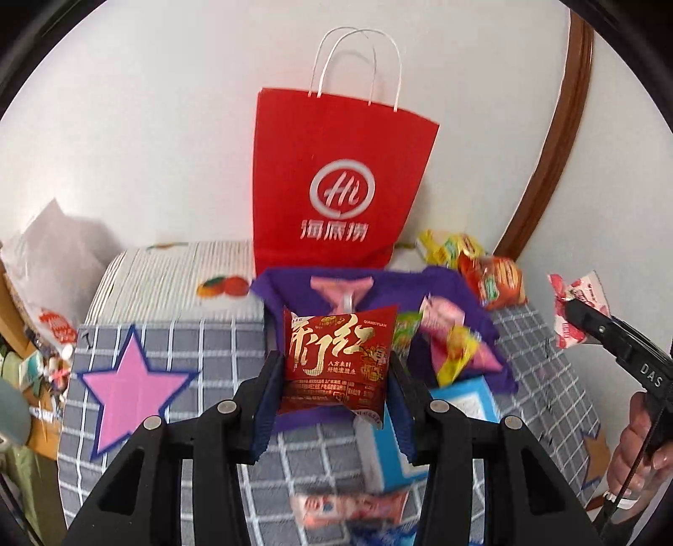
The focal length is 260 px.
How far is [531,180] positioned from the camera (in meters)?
0.506

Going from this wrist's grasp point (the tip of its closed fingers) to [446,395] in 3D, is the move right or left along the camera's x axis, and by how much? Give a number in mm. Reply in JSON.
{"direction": "right", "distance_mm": 121}

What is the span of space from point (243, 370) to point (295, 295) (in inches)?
5.07

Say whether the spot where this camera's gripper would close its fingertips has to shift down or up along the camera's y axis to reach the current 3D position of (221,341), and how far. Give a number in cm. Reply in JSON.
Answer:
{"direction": "down", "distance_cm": 2.7}

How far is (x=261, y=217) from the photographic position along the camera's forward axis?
0.320 meters

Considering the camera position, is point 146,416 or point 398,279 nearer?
point 146,416

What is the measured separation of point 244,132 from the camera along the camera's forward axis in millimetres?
321

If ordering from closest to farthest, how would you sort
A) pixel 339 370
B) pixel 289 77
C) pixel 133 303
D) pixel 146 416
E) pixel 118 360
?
pixel 339 370, pixel 146 416, pixel 118 360, pixel 289 77, pixel 133 303

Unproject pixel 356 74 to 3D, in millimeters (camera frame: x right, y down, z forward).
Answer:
(37, -331, 289)

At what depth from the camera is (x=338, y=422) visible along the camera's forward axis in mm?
260

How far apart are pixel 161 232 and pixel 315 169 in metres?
0.317

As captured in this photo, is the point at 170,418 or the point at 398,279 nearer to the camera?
the point at 170,418

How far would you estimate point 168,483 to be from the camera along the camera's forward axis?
45mm

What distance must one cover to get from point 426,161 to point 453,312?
0.223 meters

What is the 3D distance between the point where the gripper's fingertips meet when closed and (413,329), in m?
0.197

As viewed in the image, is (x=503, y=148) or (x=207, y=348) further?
(x=503, y=148)

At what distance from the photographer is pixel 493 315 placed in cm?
42.9

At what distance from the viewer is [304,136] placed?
9.82 inches

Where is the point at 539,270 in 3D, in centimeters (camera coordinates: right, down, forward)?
(59.7, -6.2, 56.7)

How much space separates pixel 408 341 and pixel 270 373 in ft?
0.777

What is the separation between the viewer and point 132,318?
0.944ft

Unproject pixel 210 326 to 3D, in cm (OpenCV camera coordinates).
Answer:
(-15.9, 4.4, 30.9)

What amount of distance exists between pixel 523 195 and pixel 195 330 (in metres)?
0.823

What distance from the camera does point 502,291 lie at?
0.427 metres

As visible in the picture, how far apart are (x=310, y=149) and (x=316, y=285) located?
0.537 feet

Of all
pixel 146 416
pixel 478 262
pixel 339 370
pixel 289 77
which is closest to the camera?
pixel 339 370

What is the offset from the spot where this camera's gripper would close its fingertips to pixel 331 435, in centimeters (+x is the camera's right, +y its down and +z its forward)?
(-0.1, 12.0, 11.8)
